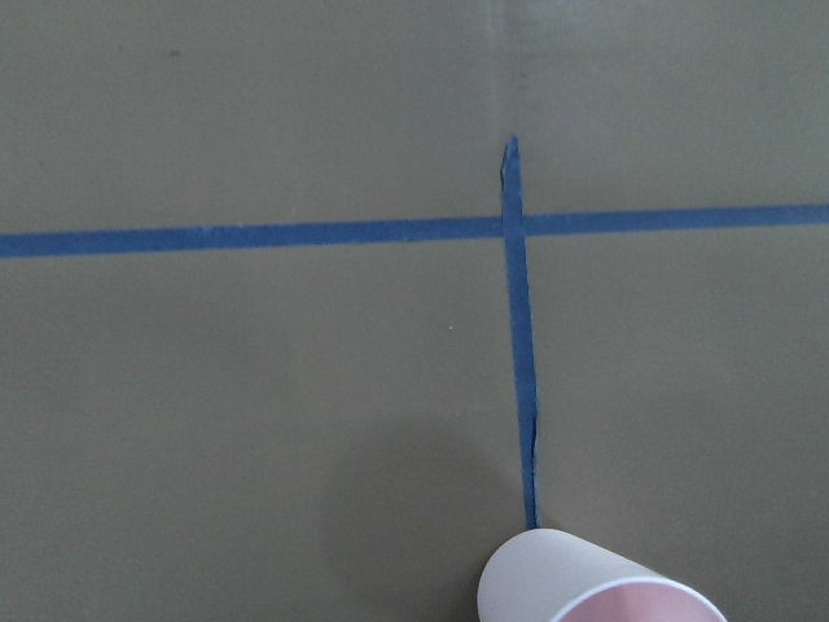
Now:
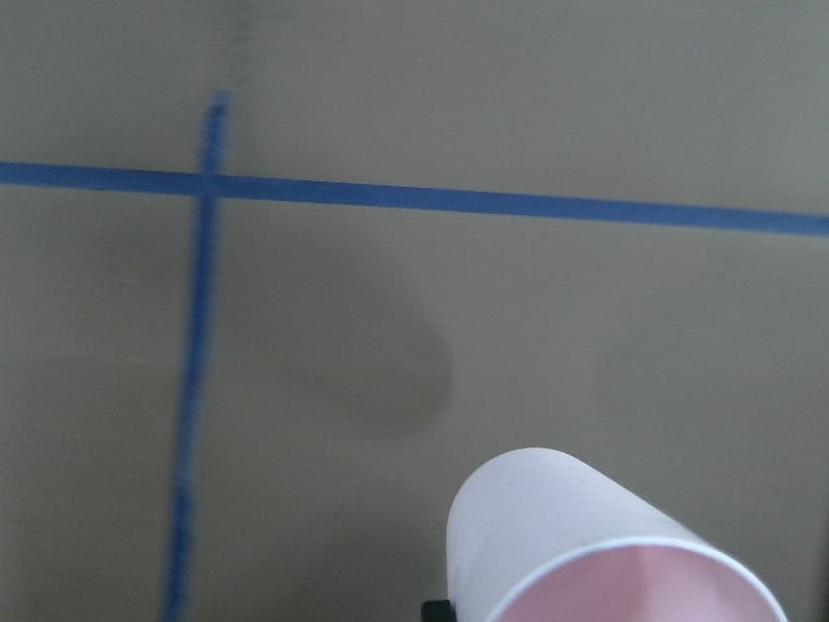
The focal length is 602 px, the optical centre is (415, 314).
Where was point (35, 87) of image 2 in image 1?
[340, 152]
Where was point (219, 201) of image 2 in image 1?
[525, 241]
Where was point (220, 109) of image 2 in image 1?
[515, 154]
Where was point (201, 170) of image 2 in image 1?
[505, 212]
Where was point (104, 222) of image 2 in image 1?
[420, 275]
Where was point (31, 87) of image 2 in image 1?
[337, 152]
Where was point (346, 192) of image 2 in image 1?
[637, 217]
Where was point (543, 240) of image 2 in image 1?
[810, 240]
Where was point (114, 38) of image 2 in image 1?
[410, 98]
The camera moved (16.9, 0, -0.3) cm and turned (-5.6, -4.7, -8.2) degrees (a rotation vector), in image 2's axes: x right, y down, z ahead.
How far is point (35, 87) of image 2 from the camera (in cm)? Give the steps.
Match in image 1: (340, 152)
Lens distortion: small
With the camera's turn undone = (340, 152) rotated by (5.6, 4.7, 8.2) degrees = (417, 82)
Shift in x = 417 − 35 = 382 px
Pixels from centre = 417 − 415 = 2 px
Depth = (focal length × move right − pixels from centre × move ahead) / shift = (602 × 16.9 − 2 × (-0.3)) / 382 = (10173.8 − (-0.6)) / 382 = 10174.4 / 382 = 26.6 cm
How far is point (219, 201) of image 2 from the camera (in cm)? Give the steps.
Match in image 1: (525, 241)
Lens distortion: small
With the camera's turn undone = (525, 241) rotated by (5.6, 4.7, 8.2) degrees = (593, 199)
Shift in x = 593 − 219 = 374 px
Pixels from centre = 593 − 415 = 178 px
Depth = (focal length × move right − pixels from centre × move ahead) / shift = (602 × 16.9 − 178 × (-0.3)) / 374 = (10173.8 − (-53.4)) / 374 = 10227.2 / 374 = 27.3 cm
